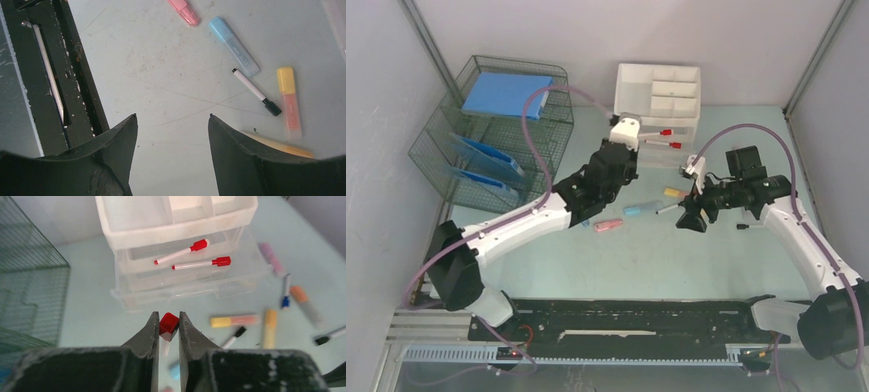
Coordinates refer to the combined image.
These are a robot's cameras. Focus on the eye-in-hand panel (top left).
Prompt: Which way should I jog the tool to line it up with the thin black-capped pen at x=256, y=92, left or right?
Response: Right

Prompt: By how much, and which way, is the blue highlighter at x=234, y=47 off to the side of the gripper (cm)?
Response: Right by 10.4 centimeters

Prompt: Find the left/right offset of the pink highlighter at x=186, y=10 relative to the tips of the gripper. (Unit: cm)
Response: Right by 2.3 centimeters

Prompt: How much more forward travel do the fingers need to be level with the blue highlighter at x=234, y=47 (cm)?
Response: 17.1 centimeters

